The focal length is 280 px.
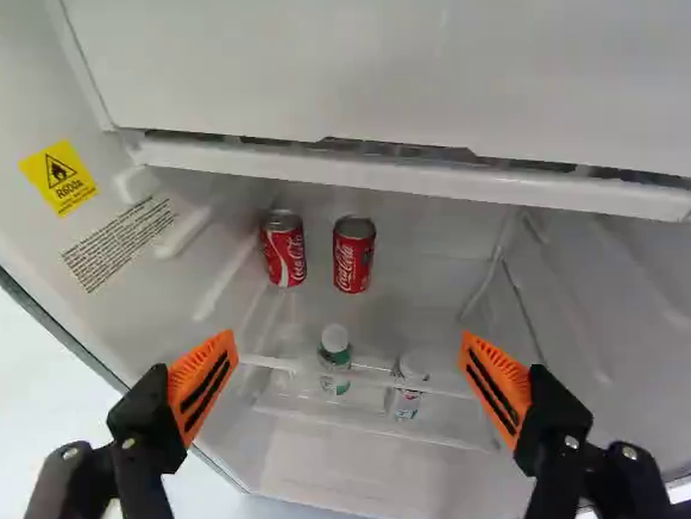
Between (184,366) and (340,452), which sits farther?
(340,452)

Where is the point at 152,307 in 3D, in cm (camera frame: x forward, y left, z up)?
(23.1, 15.9, -4.0)

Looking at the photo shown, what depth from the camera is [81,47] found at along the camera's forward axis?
0.144 meters

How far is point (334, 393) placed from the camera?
0.471m

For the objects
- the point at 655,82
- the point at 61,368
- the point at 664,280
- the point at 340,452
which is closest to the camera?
the point at 655,82

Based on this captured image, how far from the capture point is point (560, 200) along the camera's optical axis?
0.542ft

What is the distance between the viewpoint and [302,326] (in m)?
0.577

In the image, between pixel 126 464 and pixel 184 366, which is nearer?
pixel 126 464

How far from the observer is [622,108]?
5.09 inches

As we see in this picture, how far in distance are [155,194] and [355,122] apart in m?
0.168

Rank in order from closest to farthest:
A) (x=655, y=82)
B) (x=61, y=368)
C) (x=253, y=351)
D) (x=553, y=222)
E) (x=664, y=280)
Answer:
(x=655, y=82) < (x=664, y=280) < (x=553, y=222) < (x=253, y=351) < (x=61, y=368)

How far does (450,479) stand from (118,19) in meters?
0.752

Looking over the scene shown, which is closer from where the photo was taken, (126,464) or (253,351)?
(126,464)

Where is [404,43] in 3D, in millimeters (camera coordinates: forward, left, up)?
(126, -26, 92)

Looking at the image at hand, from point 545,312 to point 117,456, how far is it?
0.423 meters

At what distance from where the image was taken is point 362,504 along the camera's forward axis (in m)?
0.507

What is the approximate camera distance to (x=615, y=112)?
13.1 centimetres

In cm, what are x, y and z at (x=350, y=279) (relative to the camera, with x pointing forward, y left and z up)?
(40.6, -0.8, -3.0)

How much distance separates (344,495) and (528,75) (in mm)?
673

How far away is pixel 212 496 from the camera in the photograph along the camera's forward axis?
510 mm

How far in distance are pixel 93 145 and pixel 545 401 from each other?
271mm

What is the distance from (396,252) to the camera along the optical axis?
52.1cm

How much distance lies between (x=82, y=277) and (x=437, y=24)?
23.2 cm
